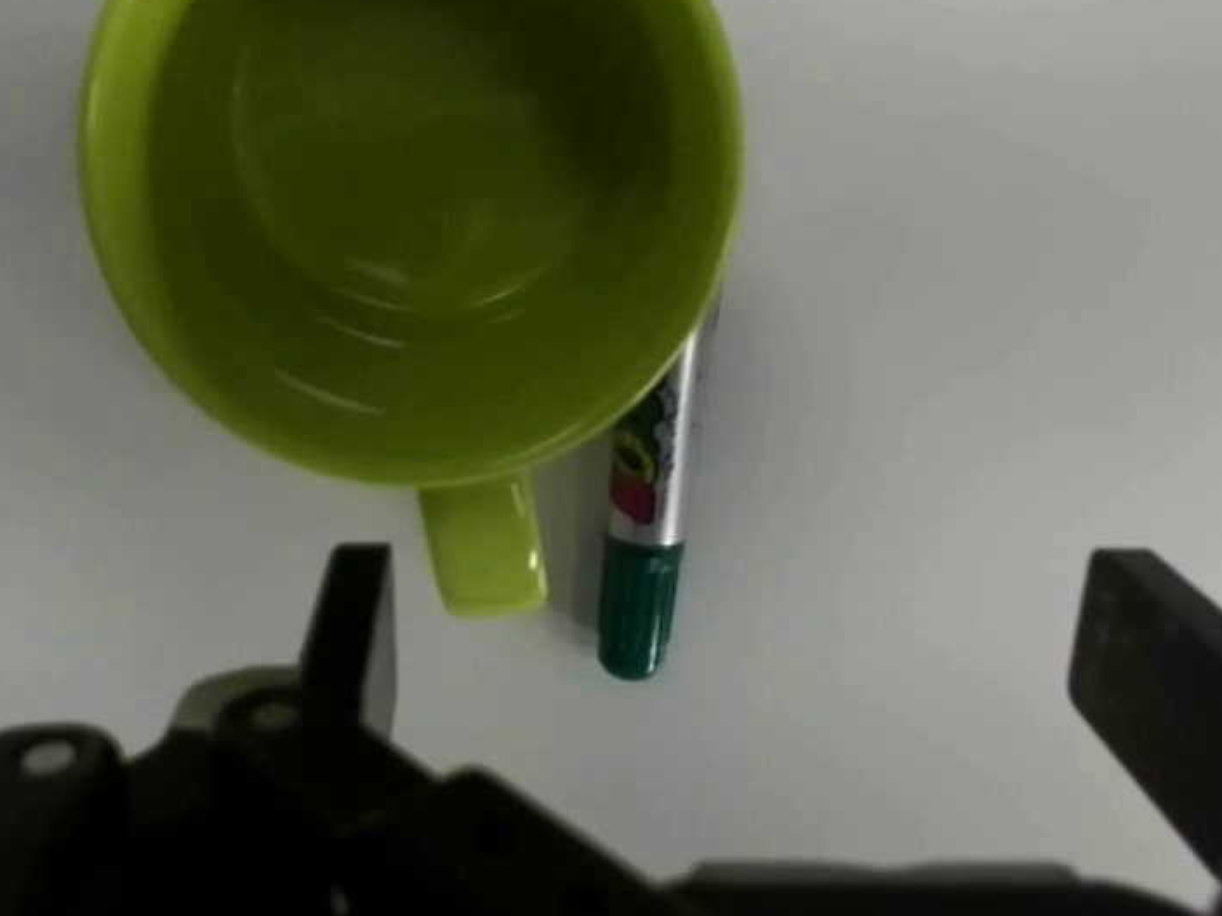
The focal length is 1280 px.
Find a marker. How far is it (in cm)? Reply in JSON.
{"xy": [656, 437], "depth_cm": 25.5}
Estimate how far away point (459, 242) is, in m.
0.251
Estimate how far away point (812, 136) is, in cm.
25.8
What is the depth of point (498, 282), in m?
0.253
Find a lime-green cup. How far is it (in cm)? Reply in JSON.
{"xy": [416, 150], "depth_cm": 24.6}
